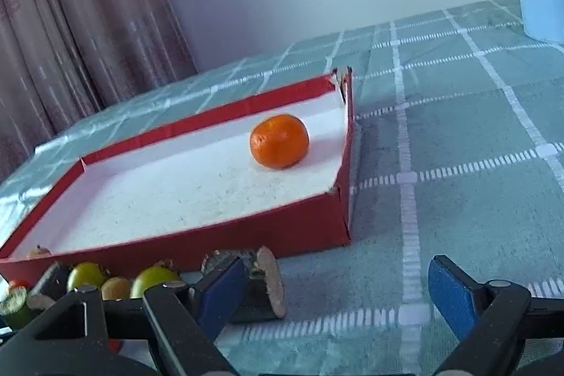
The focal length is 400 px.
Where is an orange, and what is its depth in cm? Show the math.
Position in the image: (280, 139)
Edges: (250, 149), (308, 134)
Size in pixels = √((308 − 250)² + (149 − 134)²) = 60 px
Physical size ≈ 4.4 cm
Depth = focal length × physical size / size in pixels = 400 × 4.4 / 60 = 29.3 cm
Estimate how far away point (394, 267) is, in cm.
18.8
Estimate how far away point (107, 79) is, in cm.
108.5
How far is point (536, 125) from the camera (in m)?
0.256
